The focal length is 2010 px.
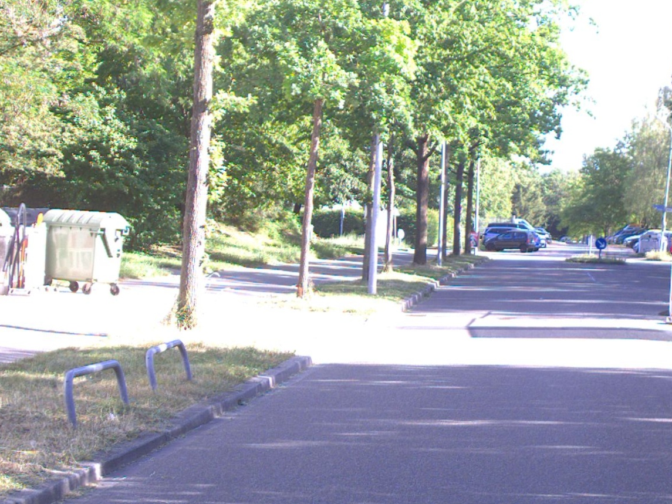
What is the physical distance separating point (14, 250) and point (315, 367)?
12029mm

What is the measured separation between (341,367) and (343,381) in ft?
6.03

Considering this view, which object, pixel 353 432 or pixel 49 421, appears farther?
pixel 353 432

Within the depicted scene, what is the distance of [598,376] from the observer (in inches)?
848

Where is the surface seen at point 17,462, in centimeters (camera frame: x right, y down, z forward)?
(-184, 121, 1159)

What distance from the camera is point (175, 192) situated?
5914cm

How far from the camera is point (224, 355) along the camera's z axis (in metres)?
21.4

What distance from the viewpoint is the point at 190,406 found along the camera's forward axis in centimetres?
1606

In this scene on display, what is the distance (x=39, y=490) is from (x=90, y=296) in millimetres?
22433

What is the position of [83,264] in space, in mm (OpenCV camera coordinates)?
(-4437, 212, 35177)

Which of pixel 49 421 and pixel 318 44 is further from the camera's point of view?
pixel 318 44

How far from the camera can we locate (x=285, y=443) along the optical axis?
47.5ft

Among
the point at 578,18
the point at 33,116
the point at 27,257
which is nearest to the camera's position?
the point at 27,257

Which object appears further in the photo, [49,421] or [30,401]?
[30,401]

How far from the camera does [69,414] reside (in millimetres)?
14379

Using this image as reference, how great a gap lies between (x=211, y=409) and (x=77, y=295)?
1720 cm

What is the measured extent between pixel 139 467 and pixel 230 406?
11.7ft

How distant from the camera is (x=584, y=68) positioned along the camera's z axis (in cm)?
6550

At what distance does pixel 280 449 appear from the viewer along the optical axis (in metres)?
14.0

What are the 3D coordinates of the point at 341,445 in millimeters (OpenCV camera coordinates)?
(41, 1370, 14320)

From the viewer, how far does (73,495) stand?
1123 cm

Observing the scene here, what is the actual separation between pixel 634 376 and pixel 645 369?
98cm

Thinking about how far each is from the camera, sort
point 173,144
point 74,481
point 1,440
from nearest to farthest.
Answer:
point 74,481, point 1,440, point 173,144
